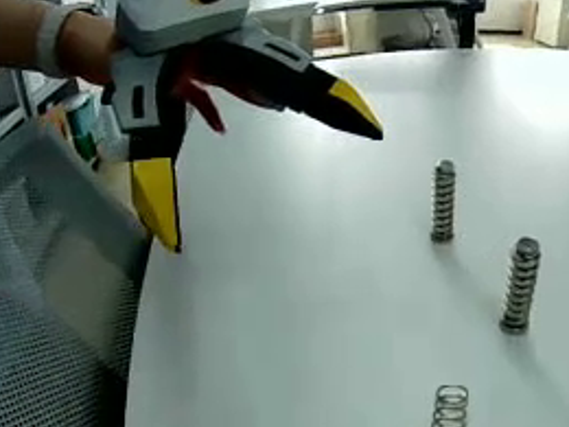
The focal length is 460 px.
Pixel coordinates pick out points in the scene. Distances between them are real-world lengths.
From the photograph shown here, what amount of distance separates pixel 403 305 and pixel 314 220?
0.120 m

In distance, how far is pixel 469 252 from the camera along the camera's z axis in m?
0.297

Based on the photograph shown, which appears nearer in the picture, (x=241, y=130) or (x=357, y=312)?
(x=357, y=312)

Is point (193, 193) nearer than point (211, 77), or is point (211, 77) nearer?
point (211, 77)

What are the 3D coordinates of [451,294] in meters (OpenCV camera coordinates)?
(0.102, 0.049, 0.267)

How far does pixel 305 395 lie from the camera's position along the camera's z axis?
22.8 cm

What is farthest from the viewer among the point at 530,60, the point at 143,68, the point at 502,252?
the point at 530,60

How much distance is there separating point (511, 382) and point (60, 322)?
0.299 meters

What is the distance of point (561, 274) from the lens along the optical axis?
263mm

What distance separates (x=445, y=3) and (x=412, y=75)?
1.130ft

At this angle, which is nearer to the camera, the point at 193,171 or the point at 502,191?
the point at 502,191

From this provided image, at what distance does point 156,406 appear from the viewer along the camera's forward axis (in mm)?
243

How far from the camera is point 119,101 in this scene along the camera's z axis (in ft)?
0.817

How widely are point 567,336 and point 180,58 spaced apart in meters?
0.300

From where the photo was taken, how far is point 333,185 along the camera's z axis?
40.9cm

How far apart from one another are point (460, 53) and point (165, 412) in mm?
773

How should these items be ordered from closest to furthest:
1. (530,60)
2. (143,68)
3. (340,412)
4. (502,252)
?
(340,412), (143,68), (502,252), (530,60)

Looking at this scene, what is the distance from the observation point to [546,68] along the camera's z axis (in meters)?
0.681

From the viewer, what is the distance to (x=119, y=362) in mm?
321

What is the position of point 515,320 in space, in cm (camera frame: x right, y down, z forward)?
(12.6, 5.7, 22.8)

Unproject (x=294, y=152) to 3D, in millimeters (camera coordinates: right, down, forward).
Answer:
(8, -63, 483)

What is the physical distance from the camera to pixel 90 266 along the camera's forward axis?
0.359 m

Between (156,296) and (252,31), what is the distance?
190mm
